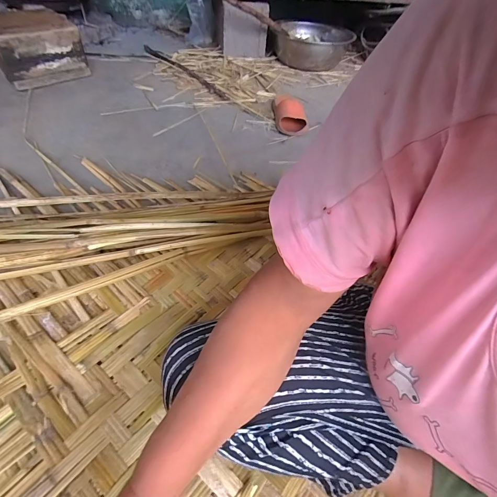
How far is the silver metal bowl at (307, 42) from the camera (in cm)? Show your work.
Endpoints: (270, 30), (354, 40)
True size ≈ 41.2 cm
Size in the image = √((354 − 270)² + (40 − 30)²) = 85 px
Focal length ≈ 300 px
Distance = focal length × true size / size in the image = 300 × 41.2 / 85 = 145.4 cm
